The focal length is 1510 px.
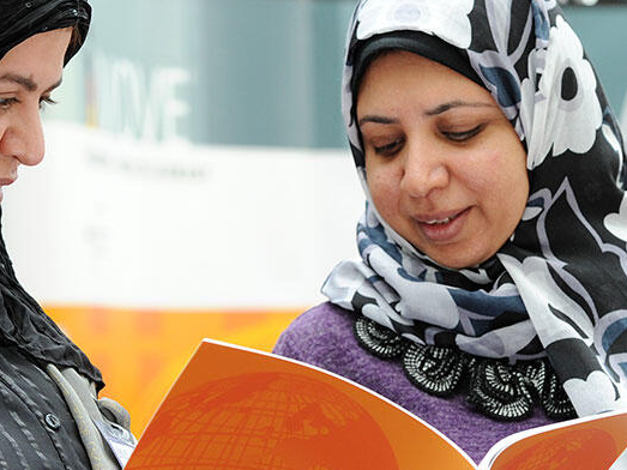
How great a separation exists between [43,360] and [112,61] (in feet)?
9.24

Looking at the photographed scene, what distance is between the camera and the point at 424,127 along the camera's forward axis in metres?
1.92

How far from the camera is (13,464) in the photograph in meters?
1.31

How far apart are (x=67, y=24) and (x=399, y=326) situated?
2.40ft

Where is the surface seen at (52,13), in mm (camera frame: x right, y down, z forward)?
(-239, -202, 1376)

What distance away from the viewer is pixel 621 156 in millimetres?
2068

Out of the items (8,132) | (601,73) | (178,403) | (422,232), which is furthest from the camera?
(601,73)

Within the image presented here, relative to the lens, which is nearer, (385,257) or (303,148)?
(385,257)

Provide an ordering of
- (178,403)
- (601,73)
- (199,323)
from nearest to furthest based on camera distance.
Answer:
(178,403) → (199,323) → (601,73)

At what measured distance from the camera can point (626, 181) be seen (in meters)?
2.08

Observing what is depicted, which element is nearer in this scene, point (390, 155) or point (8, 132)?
point (8, 132)

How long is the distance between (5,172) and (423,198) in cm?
66

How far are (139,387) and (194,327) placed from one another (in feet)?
0.99

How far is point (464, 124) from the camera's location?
1.91 metres

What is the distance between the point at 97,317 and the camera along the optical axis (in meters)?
4.17

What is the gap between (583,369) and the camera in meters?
1.87

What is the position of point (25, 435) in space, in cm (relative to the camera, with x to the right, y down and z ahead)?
(-26, 18, 136)

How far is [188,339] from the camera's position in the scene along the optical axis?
4540 mm

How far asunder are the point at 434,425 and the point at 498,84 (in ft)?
1.43

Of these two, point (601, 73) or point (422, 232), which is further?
point (601, 73)

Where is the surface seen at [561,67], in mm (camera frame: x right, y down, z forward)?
(322, -217, 1993)

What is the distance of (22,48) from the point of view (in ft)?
4.50

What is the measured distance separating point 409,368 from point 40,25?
77 centimetres
